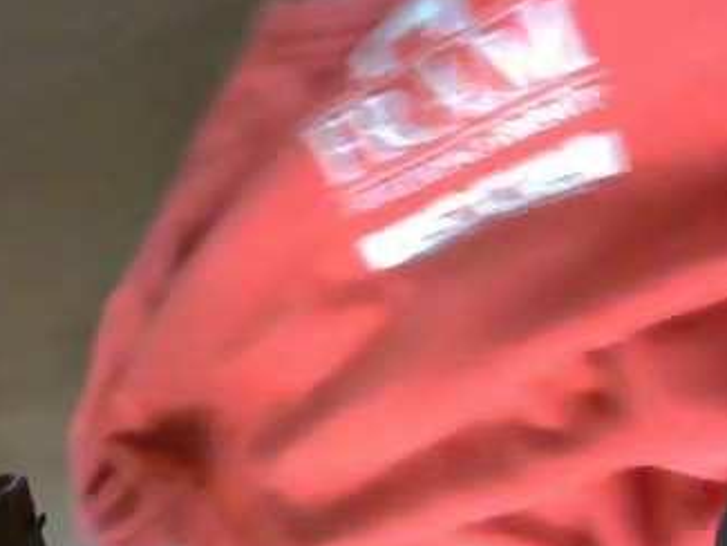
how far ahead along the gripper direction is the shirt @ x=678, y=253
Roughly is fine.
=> 0.12 m
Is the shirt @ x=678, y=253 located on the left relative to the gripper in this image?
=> no
